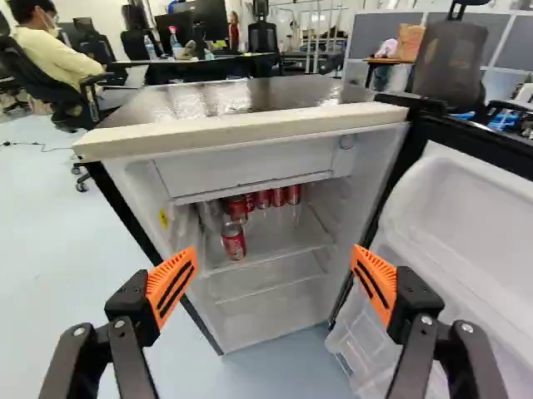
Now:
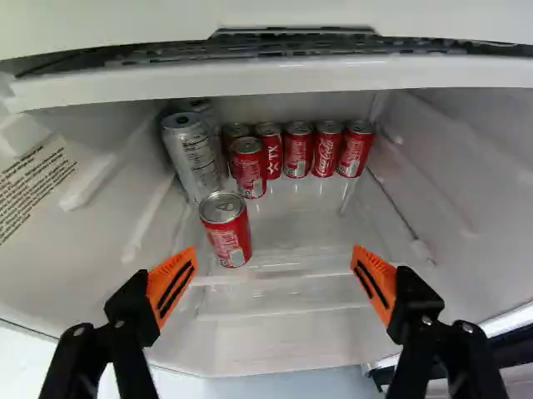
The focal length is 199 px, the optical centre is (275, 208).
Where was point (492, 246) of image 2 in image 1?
[344, 228]
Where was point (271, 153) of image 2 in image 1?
[247, 198]
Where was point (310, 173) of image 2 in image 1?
[271, 205]
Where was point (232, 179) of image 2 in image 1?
[227, 215]
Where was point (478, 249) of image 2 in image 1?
[342, 231]
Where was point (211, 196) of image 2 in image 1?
[225, 226]
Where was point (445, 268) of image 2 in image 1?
[337, 243]
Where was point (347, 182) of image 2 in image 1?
[294, 209]
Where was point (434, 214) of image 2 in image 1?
[329, 219]
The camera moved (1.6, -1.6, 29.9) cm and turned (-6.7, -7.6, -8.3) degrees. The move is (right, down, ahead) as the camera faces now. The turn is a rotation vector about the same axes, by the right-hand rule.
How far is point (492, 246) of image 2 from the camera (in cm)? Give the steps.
Same point in image 1: (344, 228)
Lens distortion: too large to triangulate
Estimated depth ≈ 20.6 cm
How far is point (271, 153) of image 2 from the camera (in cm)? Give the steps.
Same point in image 1: (247, 198)
Lens distortion: small
With the camera's turn undone = (247, 198) rotated by (6.7, 7.6, 8.3) degrees = (277, 173)
Shift in y = 173 − 153 = 20 px
Pixels from centre = 173 − 208 = -35 px
Depth = (focal length × move down − pixels from centre × move ahead) ÷ shift = (199 × (-1.6) − (-35) × 29.9) ÷ 20 = (-318.4 − (-1046.5)) ÷ 20 = 728.1 ÷ 20 = 36.4 cm
